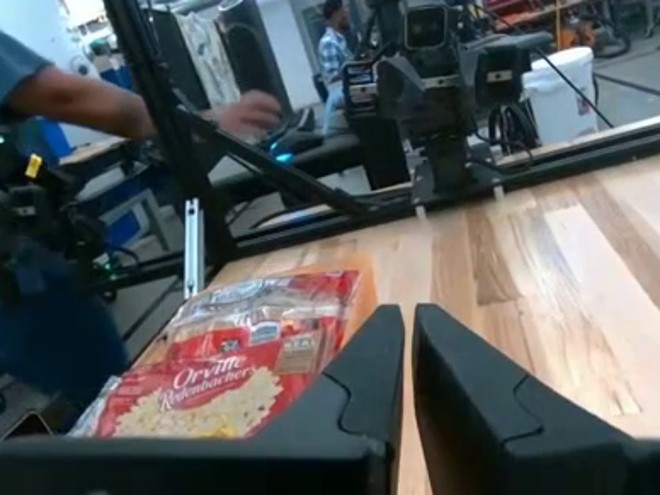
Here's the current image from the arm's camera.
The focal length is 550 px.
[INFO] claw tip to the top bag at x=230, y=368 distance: 31cm
